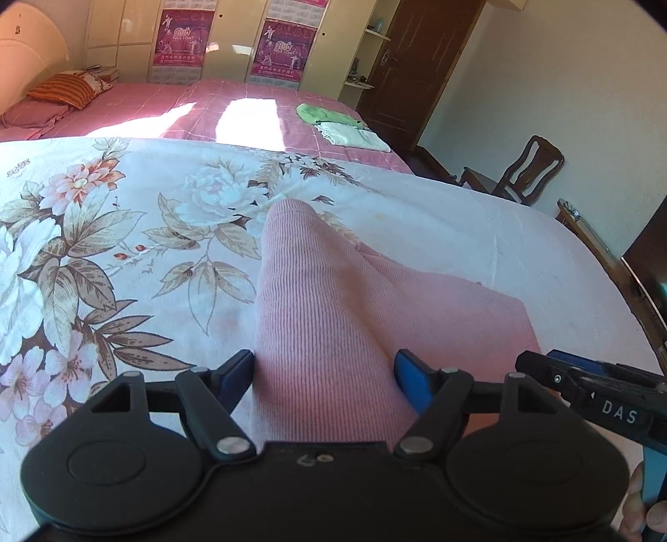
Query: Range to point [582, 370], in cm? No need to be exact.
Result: 12 centimeters.
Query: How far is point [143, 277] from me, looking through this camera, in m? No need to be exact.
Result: 0.19 meters.
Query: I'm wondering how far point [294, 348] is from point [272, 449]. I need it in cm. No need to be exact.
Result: 8 centimeters.
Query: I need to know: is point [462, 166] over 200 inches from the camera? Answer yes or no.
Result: No.
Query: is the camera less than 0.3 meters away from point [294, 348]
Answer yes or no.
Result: Yes.
